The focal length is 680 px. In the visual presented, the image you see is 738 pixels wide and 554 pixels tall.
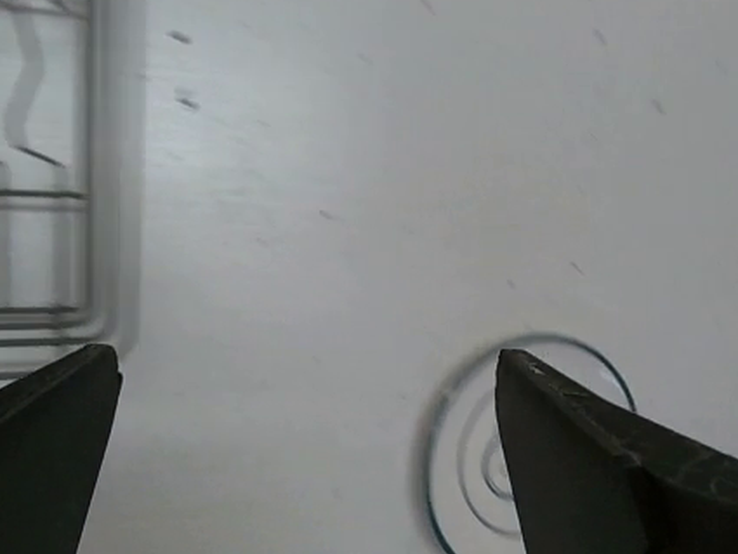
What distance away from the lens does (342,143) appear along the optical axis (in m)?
0.44

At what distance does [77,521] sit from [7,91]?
1.037 feet

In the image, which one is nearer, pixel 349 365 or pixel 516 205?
pixel 349 365

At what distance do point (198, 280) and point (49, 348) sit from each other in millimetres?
93

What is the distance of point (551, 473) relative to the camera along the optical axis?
0.11 metres

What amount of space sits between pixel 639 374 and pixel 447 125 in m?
0.25

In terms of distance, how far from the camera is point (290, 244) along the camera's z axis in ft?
1.40

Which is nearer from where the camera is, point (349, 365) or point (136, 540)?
point (136, 540)

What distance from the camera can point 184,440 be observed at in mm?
405

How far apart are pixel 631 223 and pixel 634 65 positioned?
12.0 centimetres

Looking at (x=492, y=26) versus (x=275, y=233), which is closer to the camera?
(x=275, y=233)

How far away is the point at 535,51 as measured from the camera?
494 millimetres

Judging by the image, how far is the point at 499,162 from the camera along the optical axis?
19.07 inches

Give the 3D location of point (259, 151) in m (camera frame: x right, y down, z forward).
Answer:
(-0.068, -0.077, 0.419)

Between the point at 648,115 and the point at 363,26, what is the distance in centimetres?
23.9

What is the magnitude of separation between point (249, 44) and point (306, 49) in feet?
0.12

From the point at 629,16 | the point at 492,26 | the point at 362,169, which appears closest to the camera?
the point at 362,169

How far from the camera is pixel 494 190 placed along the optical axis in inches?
19.04

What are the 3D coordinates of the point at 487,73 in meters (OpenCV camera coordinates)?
(0.081, -0.141, 0.479)

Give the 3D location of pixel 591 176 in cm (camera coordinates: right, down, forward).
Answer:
(16.4, -7.5, 51.6)

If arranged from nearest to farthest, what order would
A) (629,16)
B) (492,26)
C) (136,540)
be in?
(136,540)
(492,26)
(629,16)

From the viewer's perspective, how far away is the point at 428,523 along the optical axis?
470mm

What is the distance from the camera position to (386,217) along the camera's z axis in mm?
452
